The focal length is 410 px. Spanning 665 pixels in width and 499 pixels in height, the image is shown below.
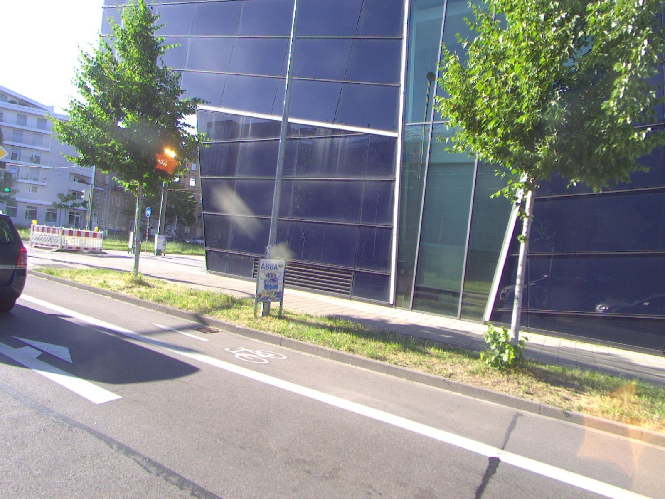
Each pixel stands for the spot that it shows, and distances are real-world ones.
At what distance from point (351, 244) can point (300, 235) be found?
200 cm

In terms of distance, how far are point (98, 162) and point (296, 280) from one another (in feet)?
22.0

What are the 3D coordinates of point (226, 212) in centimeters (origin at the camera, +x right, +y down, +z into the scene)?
(-407, -135, 1565)

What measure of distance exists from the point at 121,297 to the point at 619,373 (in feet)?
33.0

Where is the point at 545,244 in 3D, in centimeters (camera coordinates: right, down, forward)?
(519, -10, 1005)

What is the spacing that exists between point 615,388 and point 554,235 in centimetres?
473

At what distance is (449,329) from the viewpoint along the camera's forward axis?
950 centimetres

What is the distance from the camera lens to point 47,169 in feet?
223

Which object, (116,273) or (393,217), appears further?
(116,273)

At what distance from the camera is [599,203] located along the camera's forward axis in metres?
9.56

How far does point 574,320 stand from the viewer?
9.64 meters

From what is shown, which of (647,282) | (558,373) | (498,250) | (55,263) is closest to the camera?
(558,373)

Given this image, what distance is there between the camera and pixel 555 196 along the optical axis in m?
9.99

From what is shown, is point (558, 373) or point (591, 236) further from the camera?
point (591, 236)

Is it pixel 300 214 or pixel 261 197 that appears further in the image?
pixel 261 197

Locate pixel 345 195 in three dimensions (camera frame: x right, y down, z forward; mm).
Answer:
(395, -1645, 12998)

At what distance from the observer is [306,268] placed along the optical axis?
49.3 ft

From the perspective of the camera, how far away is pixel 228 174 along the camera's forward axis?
1570cm

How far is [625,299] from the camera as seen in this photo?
922cm

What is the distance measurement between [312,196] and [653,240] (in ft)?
29.6

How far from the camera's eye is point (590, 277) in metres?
9.56

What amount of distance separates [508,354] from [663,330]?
5.30 meters

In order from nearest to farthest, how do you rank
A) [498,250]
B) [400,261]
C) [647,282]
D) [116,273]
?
[647,282], [498,250], [400,261], [116,273]
